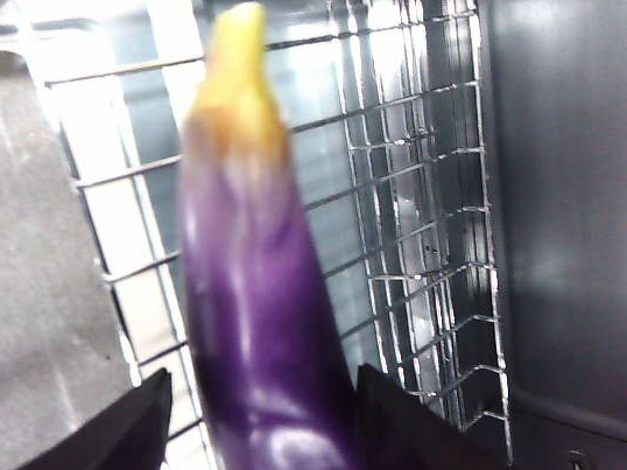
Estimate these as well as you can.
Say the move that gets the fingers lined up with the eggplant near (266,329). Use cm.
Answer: left by 0.0 and up by 1.7
